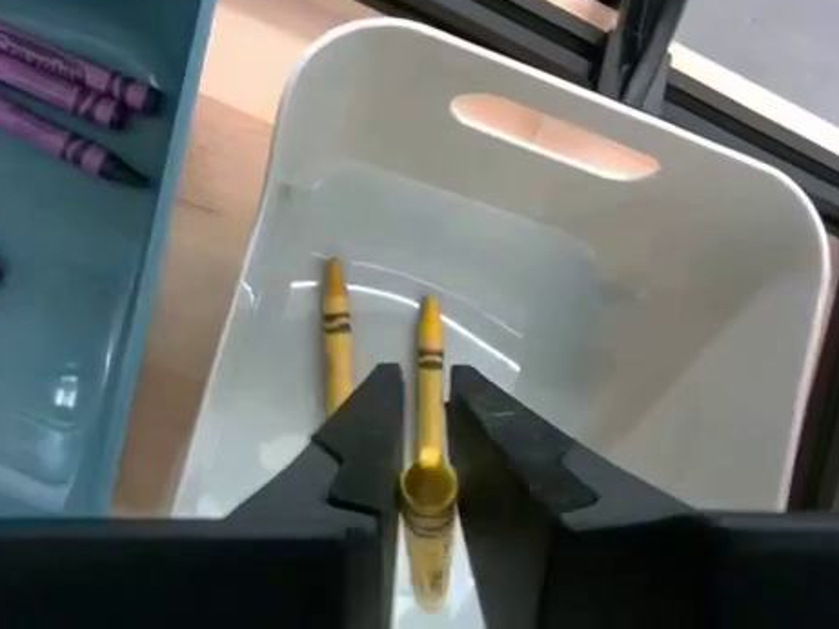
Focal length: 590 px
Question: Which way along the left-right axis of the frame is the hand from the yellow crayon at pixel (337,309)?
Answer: Right.

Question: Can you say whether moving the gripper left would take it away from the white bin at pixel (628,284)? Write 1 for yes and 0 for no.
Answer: 1

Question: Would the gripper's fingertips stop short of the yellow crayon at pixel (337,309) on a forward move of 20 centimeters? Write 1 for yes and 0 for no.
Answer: 0

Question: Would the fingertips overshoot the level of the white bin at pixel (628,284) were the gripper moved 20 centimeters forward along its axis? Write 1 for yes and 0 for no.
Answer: 1

